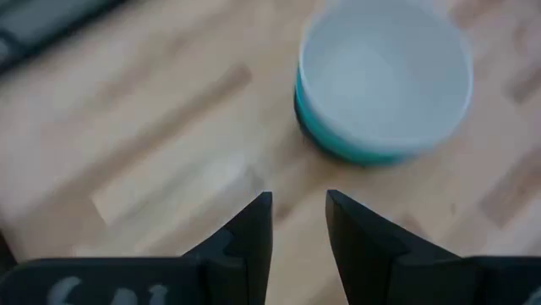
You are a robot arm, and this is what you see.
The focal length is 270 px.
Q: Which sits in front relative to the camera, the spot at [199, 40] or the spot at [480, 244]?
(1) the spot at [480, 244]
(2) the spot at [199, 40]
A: 1
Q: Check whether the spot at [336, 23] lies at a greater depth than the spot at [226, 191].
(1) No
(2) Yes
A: 1
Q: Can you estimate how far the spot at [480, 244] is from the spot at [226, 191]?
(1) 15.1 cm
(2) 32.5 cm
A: 2
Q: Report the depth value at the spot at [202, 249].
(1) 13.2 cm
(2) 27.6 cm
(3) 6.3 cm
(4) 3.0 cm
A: 3
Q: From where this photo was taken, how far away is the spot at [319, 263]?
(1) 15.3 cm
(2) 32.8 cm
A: 2
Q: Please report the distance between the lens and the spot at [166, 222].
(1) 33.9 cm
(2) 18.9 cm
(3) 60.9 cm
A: 1
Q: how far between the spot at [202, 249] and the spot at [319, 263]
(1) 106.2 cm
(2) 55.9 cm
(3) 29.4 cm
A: 3
